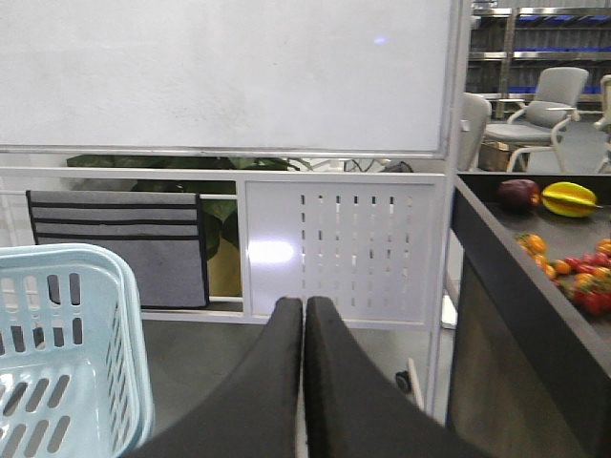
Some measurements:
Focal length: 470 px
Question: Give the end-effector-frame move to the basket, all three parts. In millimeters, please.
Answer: It needs 191 mm left, 225 mm down and 226 mm forward.

